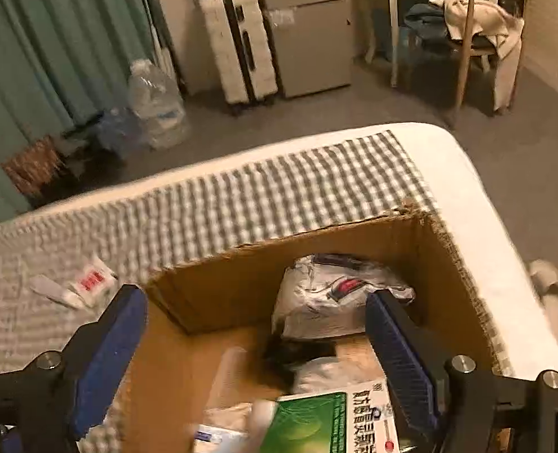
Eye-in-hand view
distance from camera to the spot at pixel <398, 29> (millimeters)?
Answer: 1497mm
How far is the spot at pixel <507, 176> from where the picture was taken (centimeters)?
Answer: 121.6cm
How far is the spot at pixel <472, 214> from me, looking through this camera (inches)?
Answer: 17.6in
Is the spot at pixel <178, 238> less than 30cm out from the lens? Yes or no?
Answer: no
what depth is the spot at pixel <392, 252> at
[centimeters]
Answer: 31.9cm
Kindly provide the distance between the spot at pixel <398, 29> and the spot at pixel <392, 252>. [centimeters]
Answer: 164.1cm
